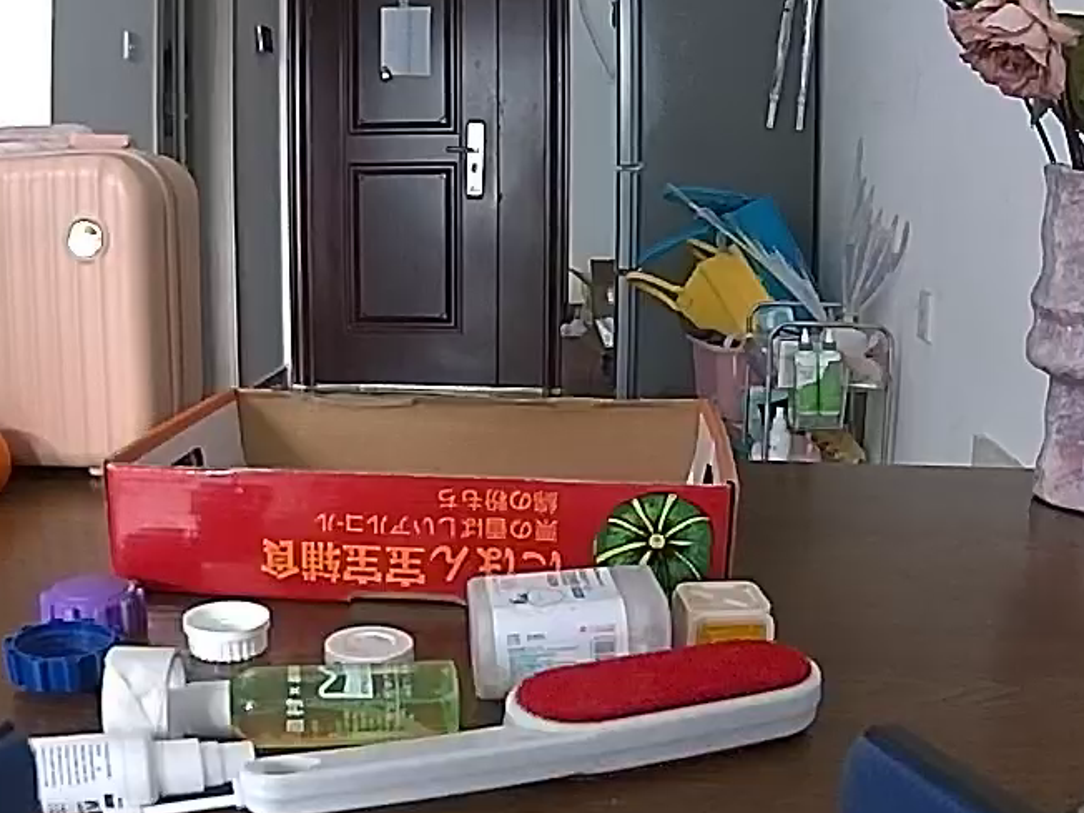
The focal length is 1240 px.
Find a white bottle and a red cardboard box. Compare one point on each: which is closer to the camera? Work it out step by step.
White bottle: pixel (537, 619), depth ≈ 51.4 cm
Red cardboard box: pixel (260, 491), depth ≈ 62.9 cm
Depths: 51.4 < 62.9
Closer: white bottle
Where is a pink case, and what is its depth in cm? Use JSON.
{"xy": [47, 243], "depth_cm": 84.8}
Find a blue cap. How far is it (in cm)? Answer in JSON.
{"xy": [47, 655], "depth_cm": 52.9}
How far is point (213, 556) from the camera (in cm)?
64.3
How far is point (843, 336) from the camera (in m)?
2.349
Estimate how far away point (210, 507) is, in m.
0.636
